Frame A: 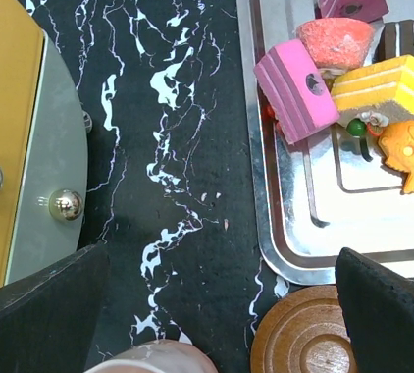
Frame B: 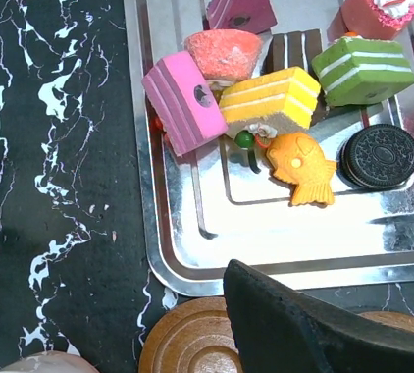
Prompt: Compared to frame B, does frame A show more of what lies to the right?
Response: no

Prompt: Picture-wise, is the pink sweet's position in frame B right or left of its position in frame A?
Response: left

